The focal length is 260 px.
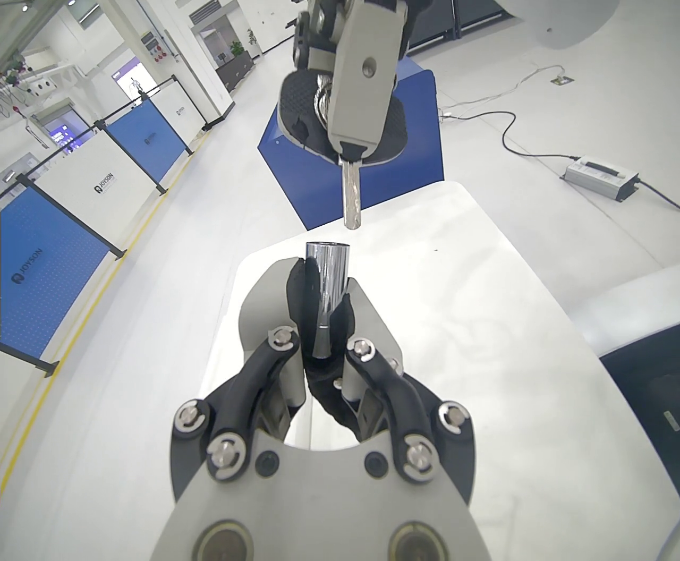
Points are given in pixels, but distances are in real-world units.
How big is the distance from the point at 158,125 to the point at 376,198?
5293 mm

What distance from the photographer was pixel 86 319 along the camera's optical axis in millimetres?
2406

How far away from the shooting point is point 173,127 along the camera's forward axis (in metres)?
4.61

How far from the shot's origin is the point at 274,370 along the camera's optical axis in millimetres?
81

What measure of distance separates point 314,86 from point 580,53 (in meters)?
3.26

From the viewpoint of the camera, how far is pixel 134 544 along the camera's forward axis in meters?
0.94

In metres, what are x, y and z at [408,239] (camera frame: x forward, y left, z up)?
(0.525, -0.171, 0.095)

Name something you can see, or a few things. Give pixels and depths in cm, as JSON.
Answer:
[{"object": "key", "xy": [350, 195], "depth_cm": 11.0}, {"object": "lock", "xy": [326, 282], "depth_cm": 11.2}]

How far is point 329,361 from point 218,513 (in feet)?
0.23

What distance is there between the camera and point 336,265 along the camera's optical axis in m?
0.11

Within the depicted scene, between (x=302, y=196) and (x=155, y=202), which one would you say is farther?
(x=155, y=202)

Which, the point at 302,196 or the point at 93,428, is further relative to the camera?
the point at 93,428

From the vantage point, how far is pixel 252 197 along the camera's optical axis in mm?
2470

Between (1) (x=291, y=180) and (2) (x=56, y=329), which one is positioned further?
(2) (x=56, y=329)

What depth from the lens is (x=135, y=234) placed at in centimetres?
327.6

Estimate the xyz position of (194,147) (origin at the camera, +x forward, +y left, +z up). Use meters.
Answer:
(4.950, 2.623, 2.753)

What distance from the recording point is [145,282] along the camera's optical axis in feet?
7.59

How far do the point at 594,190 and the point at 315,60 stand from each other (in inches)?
63.20
